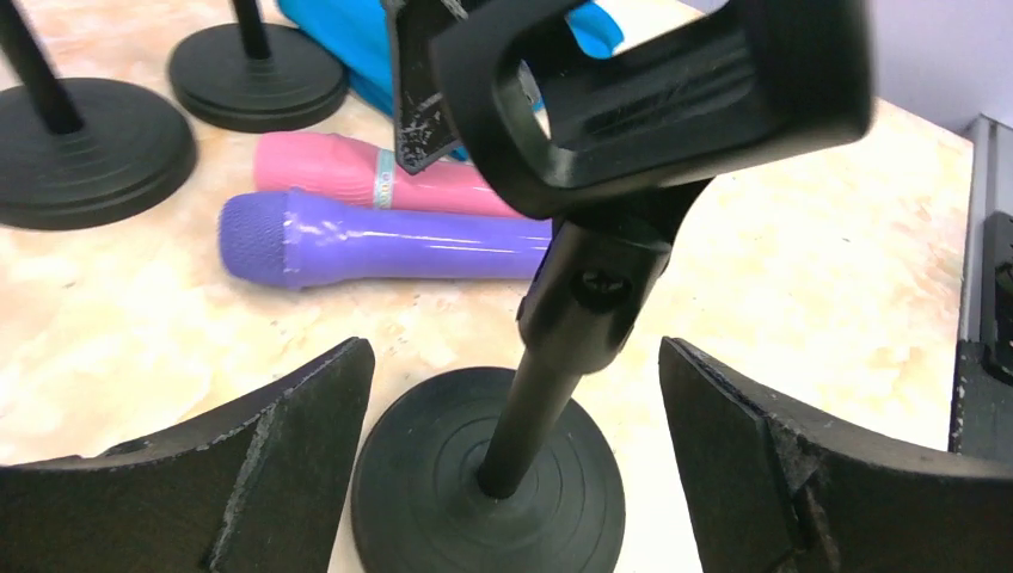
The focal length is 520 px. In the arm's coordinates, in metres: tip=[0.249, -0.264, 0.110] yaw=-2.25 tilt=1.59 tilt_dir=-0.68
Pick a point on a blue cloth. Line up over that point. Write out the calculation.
Blue cloth: at (343, 23)
Where the gripper would land: (482, 459)
Gap right in the image ~ -0.121 m
Gap up in the image ~ 0.314 m
Image right, in the arm's axes = (cos(yaw), sin(yaw)) = (cos(-2.25), sin(-2.25)) = (-0.628, -0.778)
Image up, in the arm's axes = (-sin(yaw), cos(yaw)) = (0.778, -0.628)
Move = gap right * image right + gap up * image up = -0.121 * (-0.628, -0.778) + 0.314 * (0.778, -0.628) = (0.320, -0.103) m
Target = tip + move = (0.249, -0.264) + (0.320, -0.103) = (0.569, -0.367) m
Distance to move = sqrt(0.320**2 + (-0.103)**2) = 0.336 m
Lined up before the move (within 0.02 m)? 0.336 >= 0.02, so no
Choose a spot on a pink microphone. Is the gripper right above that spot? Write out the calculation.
Pink microphone: at (339, 167)
Where the gripper would land: (482, 459)
Gap right in the image ~ -0.083 m
Gap up in the image ~ 0.138 m
Image right, in the arm's axes = (cos(yaw), sin(yaw)) = (cos(-2.25), sin(-2.25)) = (-0.628, -0.778)
Image up, in the arm's axes = (-sin(yaw), cos(yaw)) = (0.778, -0.628)
Move = gap right * image right + gap up * image up = -0.083 * (-0.628, -0.778) + 0.138 * (0.778, -0.628) = (0.159, -0.022) m
Target = tip + move = (0.249, -0.264) + (0.159, -0.022) = (0.408, -0.286) m
Distance to move = sqrt(0.159**2 + (-0.022)**2) = 0.161 m
Lined up (within 0.02 m)? 0.161 >= 0.02, so no
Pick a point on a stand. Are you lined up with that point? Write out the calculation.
Stand: at (258, 80)
Where the gripper would land: (482, 459)
Gap right in the image ~ -0.158 m
Gap up in the image ~ 0.234 m
Image right, in the arm's axes = (cos(yaw), sin(yaw)) = (cos(-2.25), sin(-2.25)) = (-0.628, -0.778)
Image up, in the arm's axes = (-sin(yaw), cos(yaw)) = (0.778, -0.628)
Move = gap right * image right + gap up * image up = -0.158 * (-0.628, -0.778) + 0.234 * (0.778, -0.628) = (0.281, -0.024) m
Target = tip + move = (0.249, -0.264) + (0.281, -0.024) = (0.530, -0.288) m
Distance to move = sqrt(0.281**2 + (-0.024)**2) = 0.282 m
Lined up (within 0.02 m)? 0.282 >= 0.02, so no
